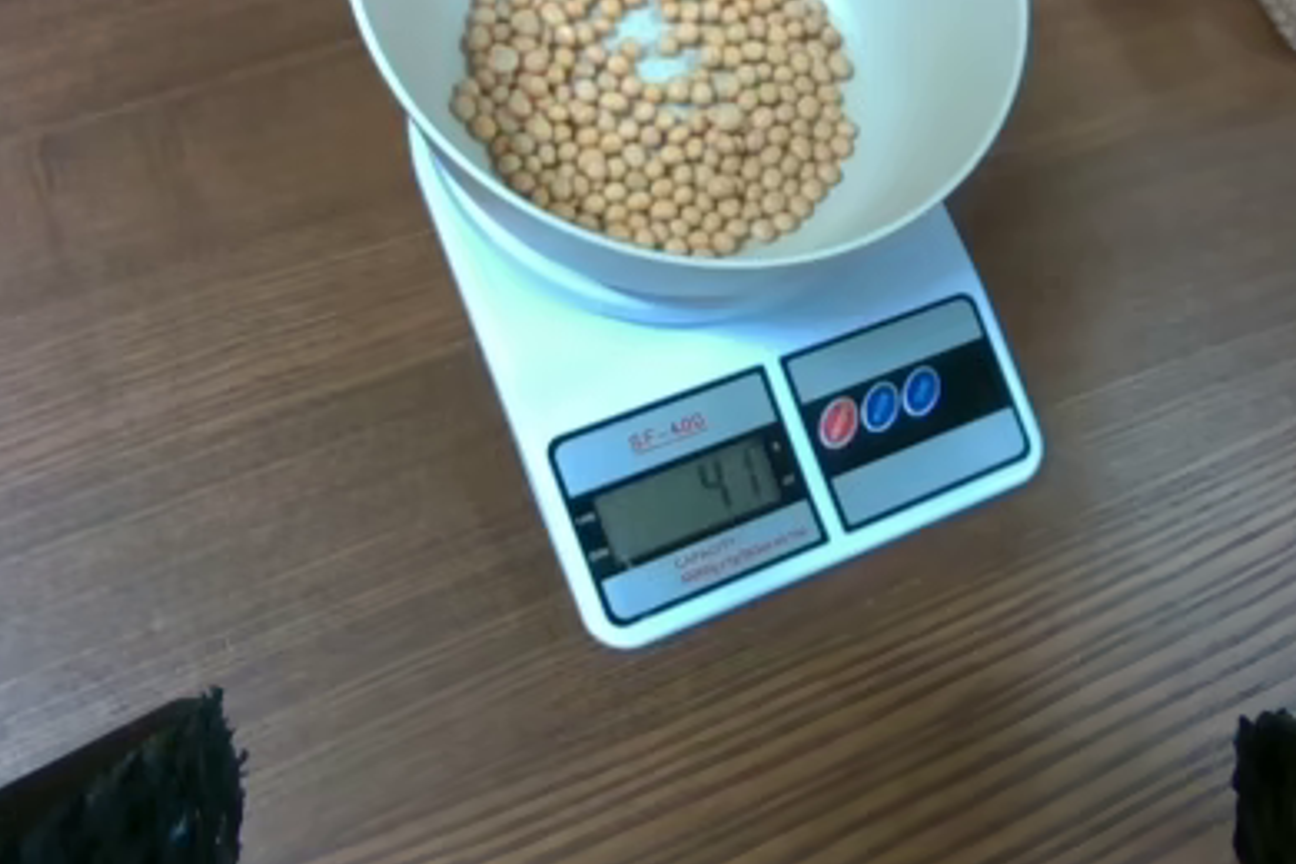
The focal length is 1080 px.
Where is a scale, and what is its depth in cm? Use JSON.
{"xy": [756, 433], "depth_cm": 31.5}
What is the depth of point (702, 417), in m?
0.311
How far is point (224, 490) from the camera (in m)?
0.298
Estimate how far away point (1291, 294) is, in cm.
39.5
